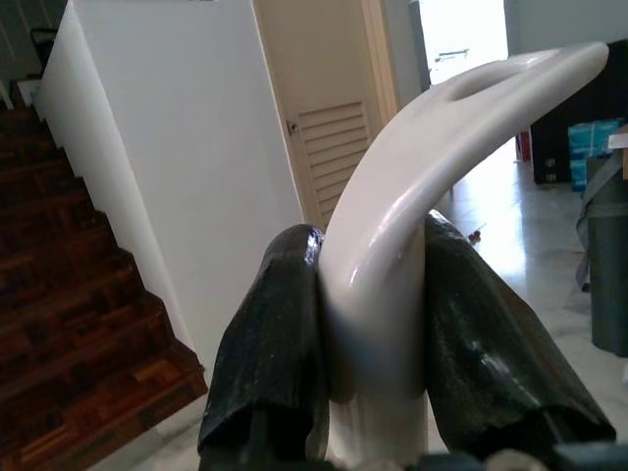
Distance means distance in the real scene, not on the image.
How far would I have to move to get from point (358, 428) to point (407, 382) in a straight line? 1.6 centimeters
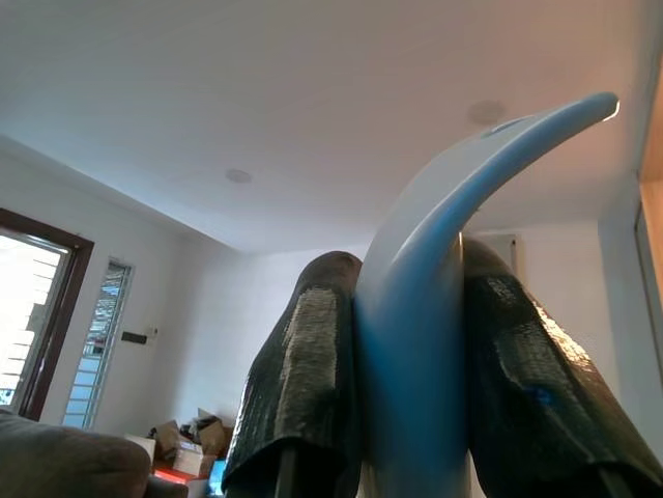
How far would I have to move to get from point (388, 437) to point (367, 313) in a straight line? 2.1 centimeters
